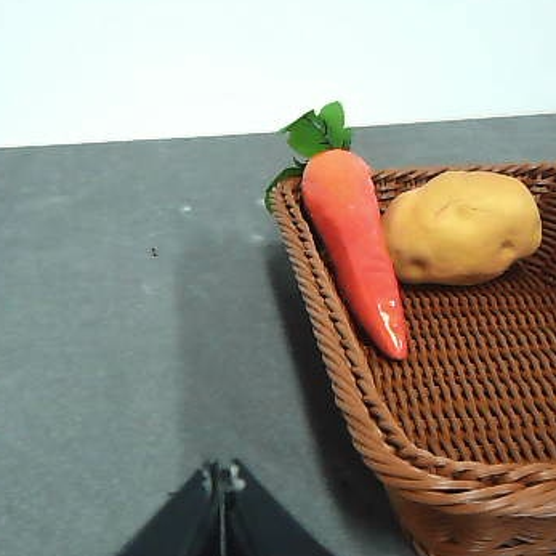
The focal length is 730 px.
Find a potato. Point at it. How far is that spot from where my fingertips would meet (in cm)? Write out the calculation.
Where the fingertips would meet: pixel (221, 484), depth ≈ 13.3 cm
Potato: pixel (457, 231), depth ≈ 39.6 cm
Ahead = object depth − fingertip depth = 39.6 − 13.3 = 26.3 cm
Right of the fingertips ≈ 12.8 cm
Down from the fingertips ≈ -8.5 cm
Distance = √(ahead² + right² + down²) = √(26.3² + 12.8² + (-8.5)²) = 30.5 cm
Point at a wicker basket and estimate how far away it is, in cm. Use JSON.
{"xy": [547, 425], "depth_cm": 32.2}
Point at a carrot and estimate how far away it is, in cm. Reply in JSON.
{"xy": [340, 199], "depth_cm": 40.3}
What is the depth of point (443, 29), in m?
0.716
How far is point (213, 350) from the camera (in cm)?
39.9
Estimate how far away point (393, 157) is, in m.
0.673
